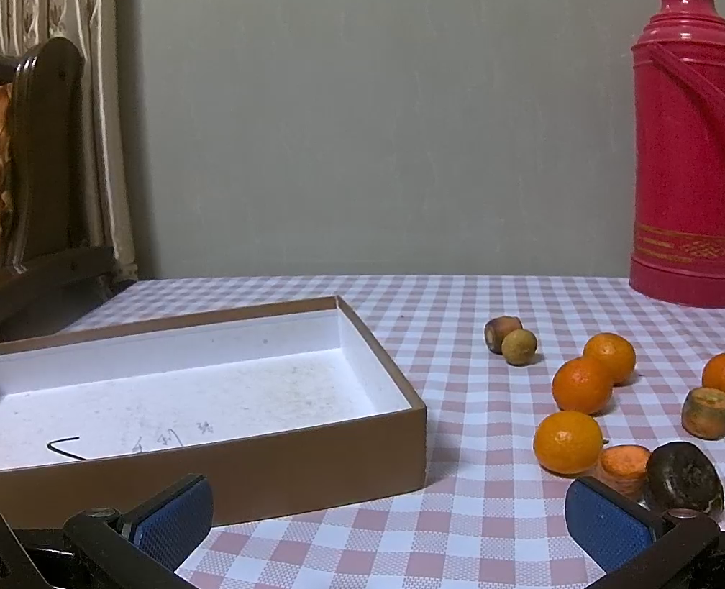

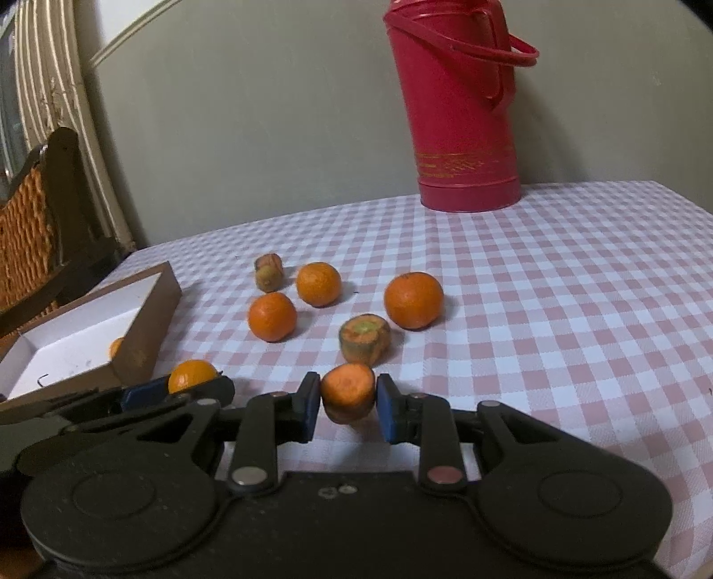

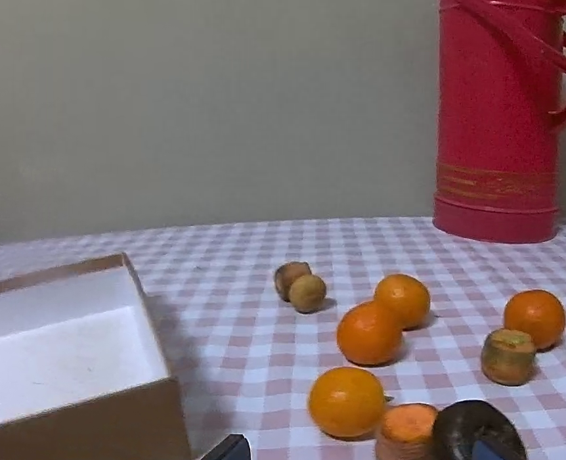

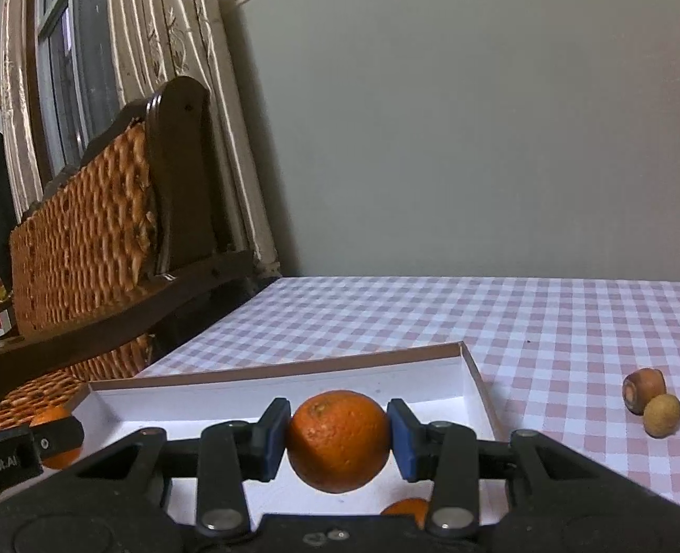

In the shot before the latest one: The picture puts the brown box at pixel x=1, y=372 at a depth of 285 millimetres.
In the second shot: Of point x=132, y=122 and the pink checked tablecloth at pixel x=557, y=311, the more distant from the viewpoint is point x=132, y=122.
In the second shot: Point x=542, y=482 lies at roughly 49 millimetres from the camera.
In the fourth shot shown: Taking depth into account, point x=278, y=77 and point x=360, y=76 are 155 millimetres apart.
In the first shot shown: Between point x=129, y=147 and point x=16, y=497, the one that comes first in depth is point x=16, y=497.
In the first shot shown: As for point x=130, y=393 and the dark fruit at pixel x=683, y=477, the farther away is point x=130, y=393.
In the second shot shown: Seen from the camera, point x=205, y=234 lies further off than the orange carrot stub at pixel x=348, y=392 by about 479 millimetres.
